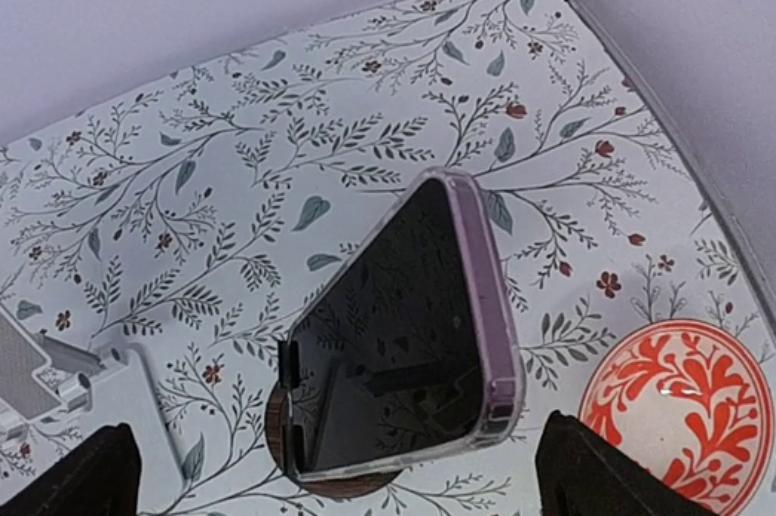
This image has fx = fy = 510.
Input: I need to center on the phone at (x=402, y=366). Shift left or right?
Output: Relative to the gripper, the phone at (x=402, y=366) is on the right.
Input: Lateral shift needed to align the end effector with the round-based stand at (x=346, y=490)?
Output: The off-center distance of the round-based stand at (x=346, y=490) from the gripper centerline is 0.8 centimetres to the right.
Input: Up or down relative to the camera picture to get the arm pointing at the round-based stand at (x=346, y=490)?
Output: For the jaws to point directly at the round-based stand at (x=346, y=490), the camera frame direction is down.
